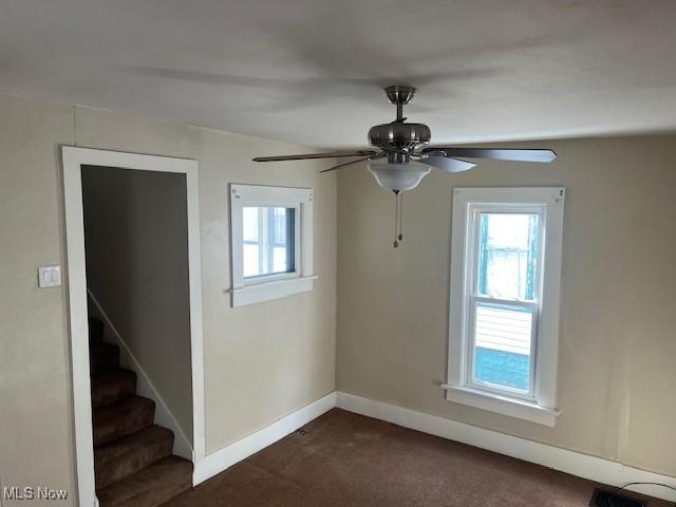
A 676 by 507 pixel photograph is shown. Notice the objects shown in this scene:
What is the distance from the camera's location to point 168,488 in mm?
3230

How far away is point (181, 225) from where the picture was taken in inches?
128

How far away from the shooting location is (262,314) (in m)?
3.87

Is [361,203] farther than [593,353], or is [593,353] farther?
[361,203]

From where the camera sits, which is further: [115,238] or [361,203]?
[361,203]

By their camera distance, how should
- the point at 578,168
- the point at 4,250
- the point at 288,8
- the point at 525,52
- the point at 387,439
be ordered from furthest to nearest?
the point at 387,439 > the point at 578,168 > the point at 4,250 > the point at 525,52 > the point at 288,8

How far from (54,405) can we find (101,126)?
1513mm

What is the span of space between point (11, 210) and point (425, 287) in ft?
9.75

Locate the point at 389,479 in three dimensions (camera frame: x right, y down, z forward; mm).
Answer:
(366, 1609, 3518)

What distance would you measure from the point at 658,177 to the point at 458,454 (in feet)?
8.05

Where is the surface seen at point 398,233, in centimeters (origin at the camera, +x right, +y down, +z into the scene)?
(53, -17, 428)

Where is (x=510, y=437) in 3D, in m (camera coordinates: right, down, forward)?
(1.35, 1.44, 3.85)

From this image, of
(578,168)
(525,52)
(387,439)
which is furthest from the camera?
(387,439)

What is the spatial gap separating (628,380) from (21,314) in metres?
3.74

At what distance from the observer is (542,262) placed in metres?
3.64

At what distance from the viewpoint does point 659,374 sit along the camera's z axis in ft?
10.8

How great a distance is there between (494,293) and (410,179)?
2.12 meters

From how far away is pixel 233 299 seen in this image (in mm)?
3568

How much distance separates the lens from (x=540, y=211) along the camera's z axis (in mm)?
3641

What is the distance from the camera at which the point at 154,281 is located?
11.4 feet

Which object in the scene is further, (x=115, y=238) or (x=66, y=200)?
(x=115, y=238)

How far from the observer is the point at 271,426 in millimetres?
4012

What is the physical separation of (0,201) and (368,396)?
3.33 meters
